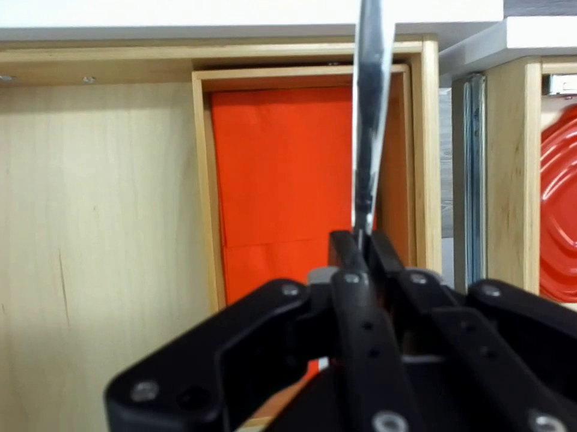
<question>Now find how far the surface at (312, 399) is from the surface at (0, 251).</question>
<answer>~0.341 m</answer>
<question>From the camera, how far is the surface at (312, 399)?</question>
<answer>~0.085 m</answer>
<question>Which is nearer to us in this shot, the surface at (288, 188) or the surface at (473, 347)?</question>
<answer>the surface at (473, 347)</answer>
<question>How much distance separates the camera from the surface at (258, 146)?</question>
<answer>~0.349 m</answer>
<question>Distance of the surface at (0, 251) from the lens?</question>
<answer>~0.339 m</answer>
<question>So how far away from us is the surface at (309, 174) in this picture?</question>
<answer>~0.358 m</answer>
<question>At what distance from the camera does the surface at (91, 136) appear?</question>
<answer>~0.341 m</answer>
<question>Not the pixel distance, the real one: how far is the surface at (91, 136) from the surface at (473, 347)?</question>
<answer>~0.327 m</answer>
